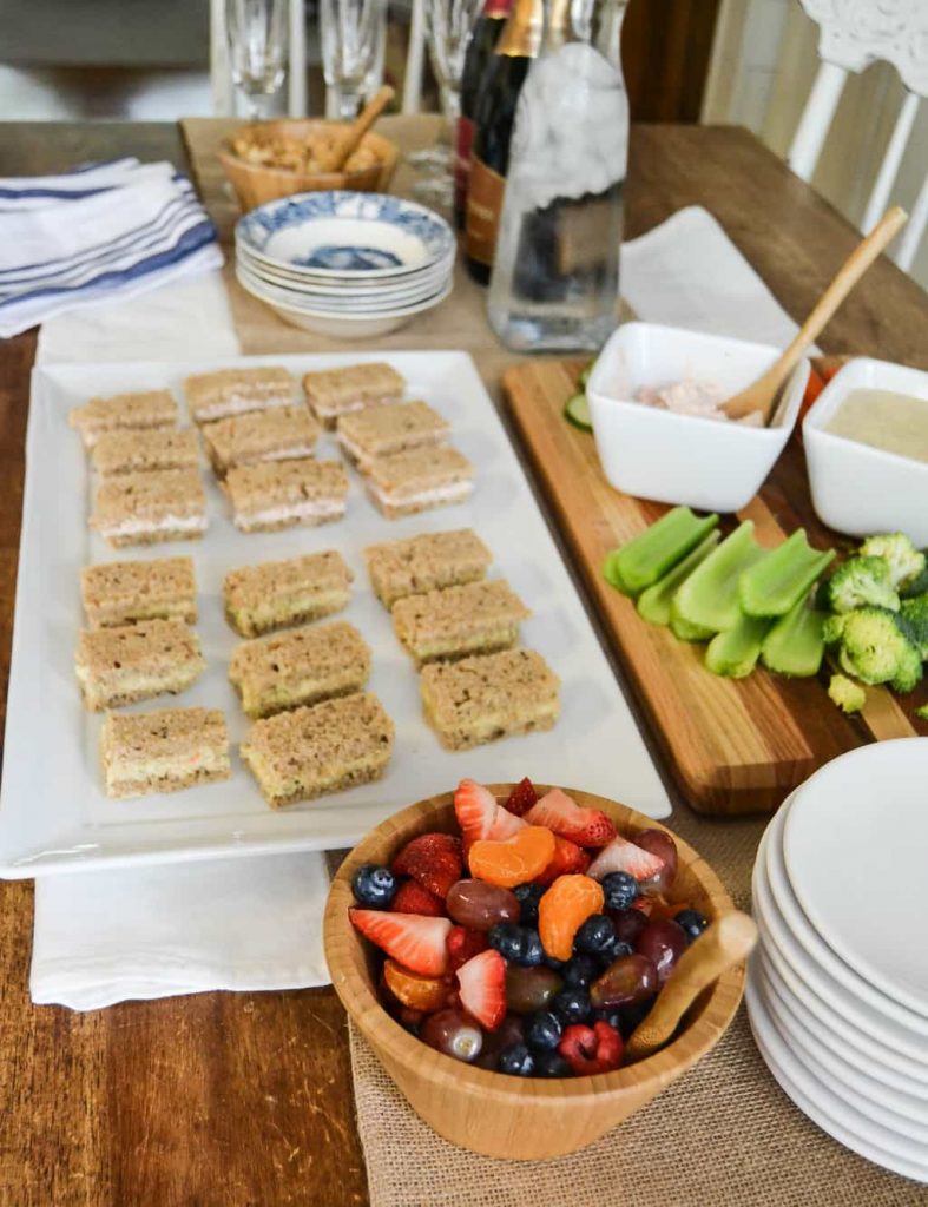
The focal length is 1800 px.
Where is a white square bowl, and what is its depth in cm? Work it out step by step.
Position in the image: (685, 439)
Endpoints: (591, 375), (775, 460)
Span in pixels = √((775 - 591)² + (460 - 375)²) = 203 px
Physical span ≈ 11.1 cm
Distance from the camera = focal length × physical span / span in pixels = 1800 × 11.1 / 203 = 98.4 cm
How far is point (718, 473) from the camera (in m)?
0.97
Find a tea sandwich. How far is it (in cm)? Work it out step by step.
Position in the image: (318, 749)
Endpoints: (250, 770), (393, 725)
Span in pixels = √((393 - 250)² + (770 - 725)²) = 150 px
Physical span ≈ 6.8 cm
Distance from the camera = focal length × physical span / span in pixels = 1800 × 6.8 / 150 = 81.6 cm
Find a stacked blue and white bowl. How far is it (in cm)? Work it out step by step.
Position in the image: (344, 259)
Endpoints: (236, 255), (453, 266)
Span in pixels = √((453 - 236)² + (266 - 255)²) = 217 px
Physical span ≈ 14.1 cm
Distance from the camera = focal length × physical span / span in pixels = 1800 × 14.1 / 217 = 117.0 cm
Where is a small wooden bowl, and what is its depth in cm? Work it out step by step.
Position in the image: (501, 1096)
Endpoints: (327, 958), (689, 1067)
Span in pixels = √((689 - 327)² + (1067 - 958)²) = 378 px
Physical span ≈ 13.9 cm
Distance from the camera = focal length × physical span / span in pixels = 1800 × 13.9 / 378 = 66.2 cm
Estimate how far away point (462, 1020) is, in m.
0.66
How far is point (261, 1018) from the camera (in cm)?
74.8
